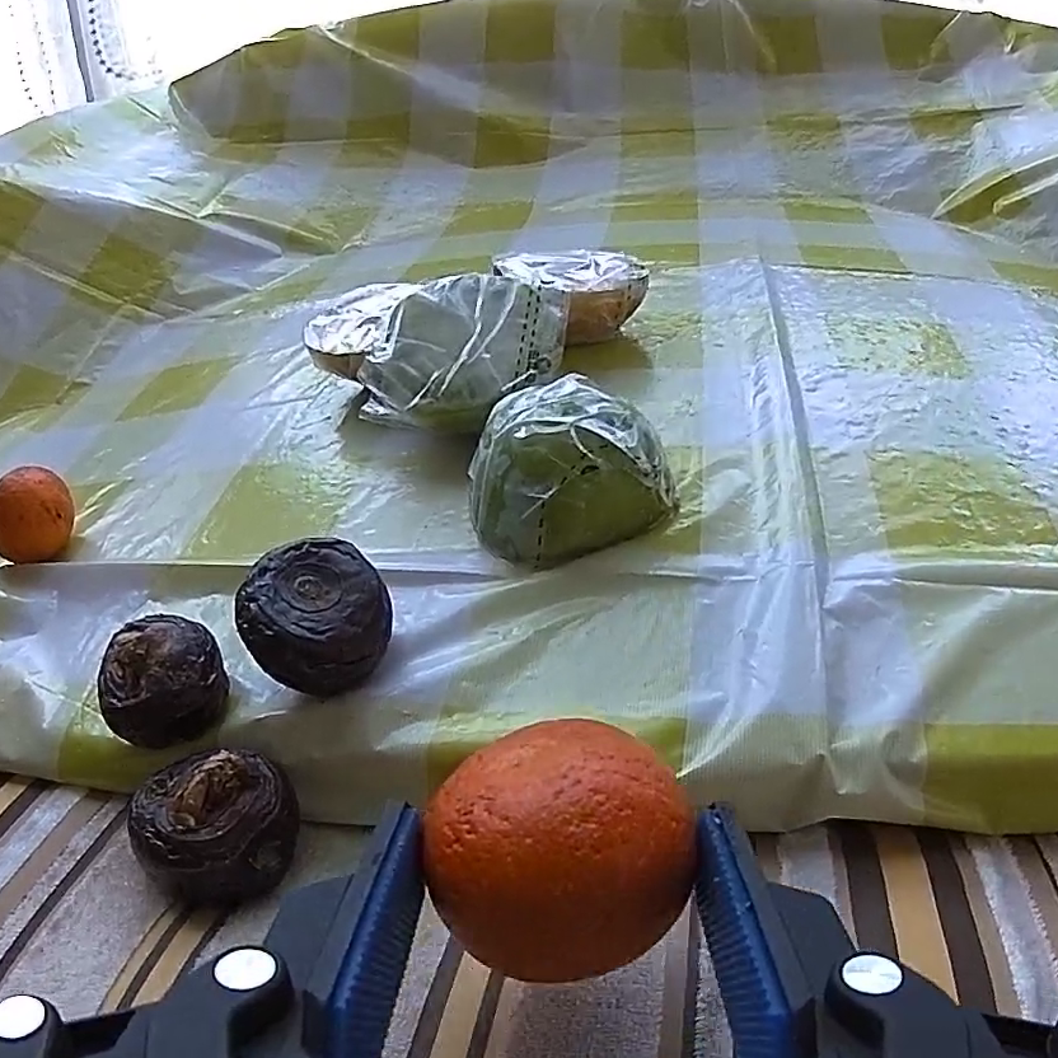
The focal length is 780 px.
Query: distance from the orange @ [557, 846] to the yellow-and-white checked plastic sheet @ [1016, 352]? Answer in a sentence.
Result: The straight-line distance between the orange @ [557, 846] and the yellow-and-white checked plastic sheet @ [1016, 352] is 303 millimetres.
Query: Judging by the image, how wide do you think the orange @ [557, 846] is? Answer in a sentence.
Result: The true width of the orange @ [557, 846] is 40 millimetres.
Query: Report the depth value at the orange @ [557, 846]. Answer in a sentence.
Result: The orange @ [557, 846] appears at a camera distance of 105 millimetres.
